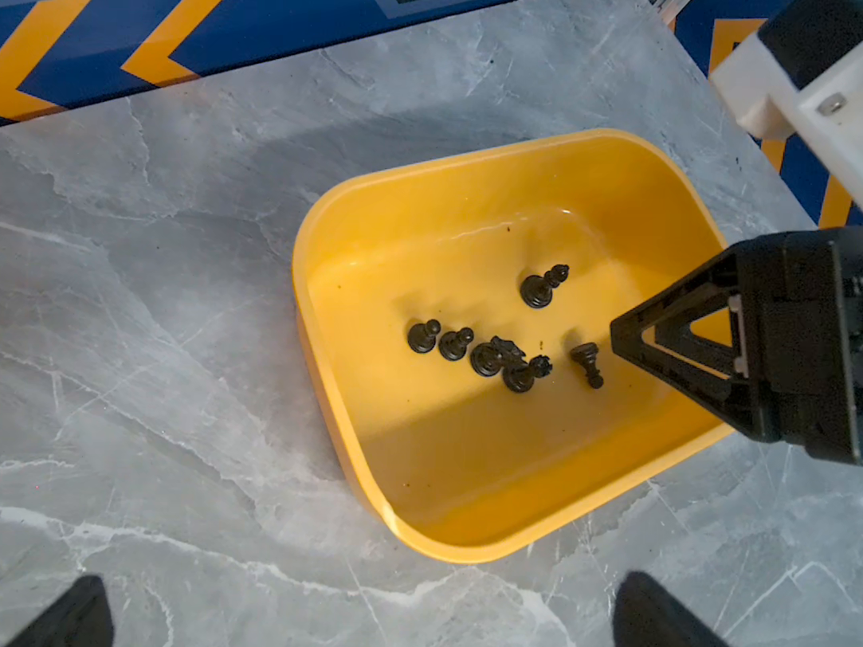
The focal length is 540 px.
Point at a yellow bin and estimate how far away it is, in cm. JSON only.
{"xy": [472, 463], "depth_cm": 28.3}
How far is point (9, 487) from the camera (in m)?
0.230
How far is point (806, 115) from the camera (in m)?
0.183
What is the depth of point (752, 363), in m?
0.182
